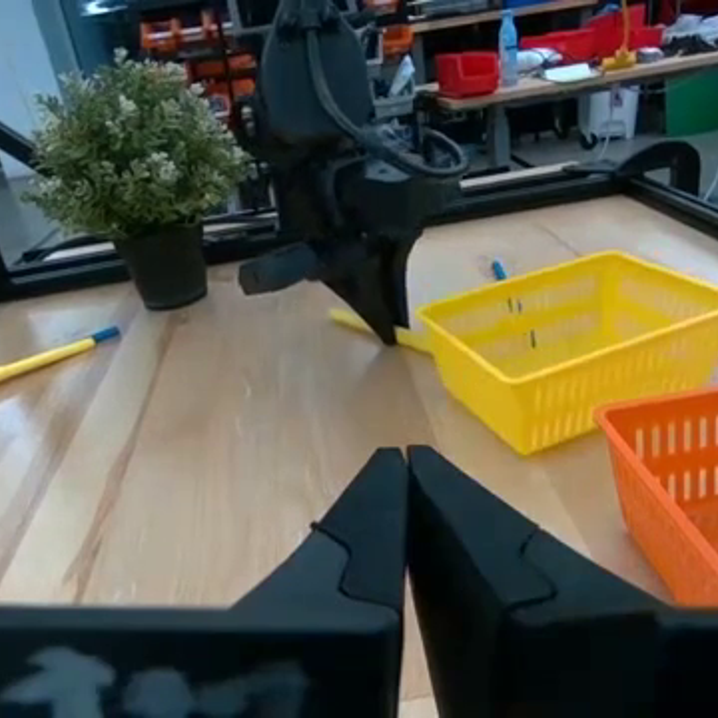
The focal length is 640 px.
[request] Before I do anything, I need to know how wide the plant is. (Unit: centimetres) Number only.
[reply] 16.8
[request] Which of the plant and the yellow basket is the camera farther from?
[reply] plant
